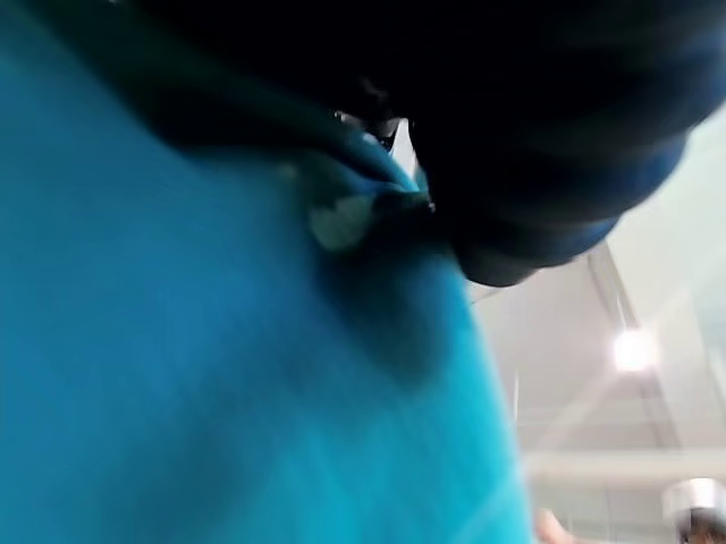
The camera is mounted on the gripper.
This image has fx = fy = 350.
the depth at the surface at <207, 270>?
Around 8.0 centimetres.
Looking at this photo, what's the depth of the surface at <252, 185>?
Around 9.1 centimetres.
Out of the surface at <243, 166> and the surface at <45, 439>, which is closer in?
The surface at <45, 439>.
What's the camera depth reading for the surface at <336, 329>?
Around 9.3 centimetres.
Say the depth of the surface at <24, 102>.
Around 7.0 centimetres.
